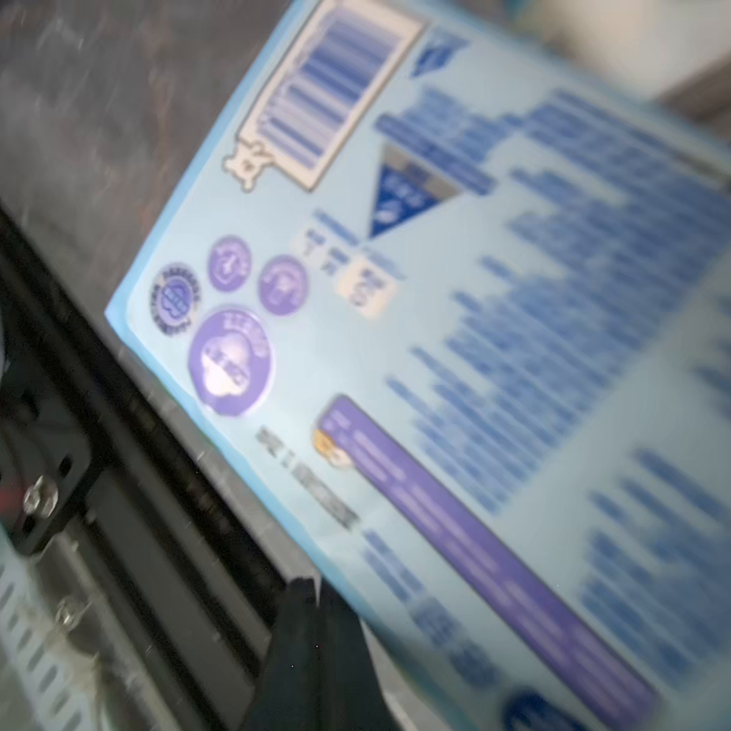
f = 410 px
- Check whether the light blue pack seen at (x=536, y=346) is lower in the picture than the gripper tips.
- No.
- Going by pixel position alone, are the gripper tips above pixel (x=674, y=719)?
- Yes.
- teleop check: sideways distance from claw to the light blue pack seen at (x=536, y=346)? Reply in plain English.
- Lining my fingers up with the light blue pack seen at (x=536, y=346) takes a sideways move of 3.7 centimeters right.
